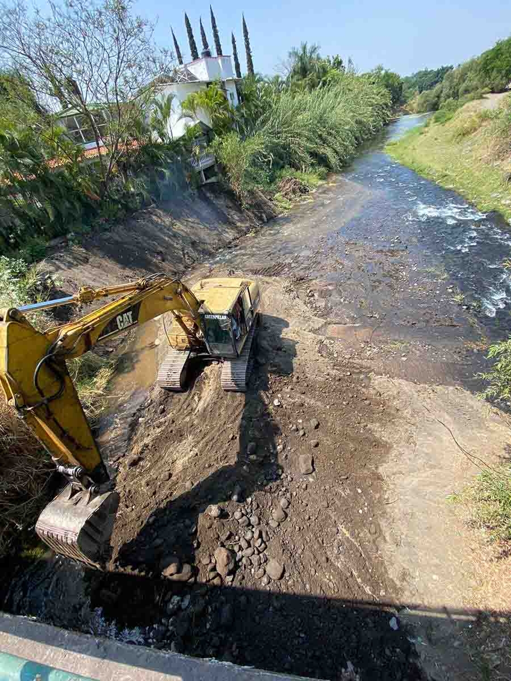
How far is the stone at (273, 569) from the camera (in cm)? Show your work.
Edges: (274, 558), (274, 581)
Actual size ≈ 32.6 cm
Size in the image = 581 − 558 = 23 px
Focal length ≈ 350 px
Depth = focal length × actual size ÷ size in the image = 350 × 32.6 ÷ 23 = 496.1 cm
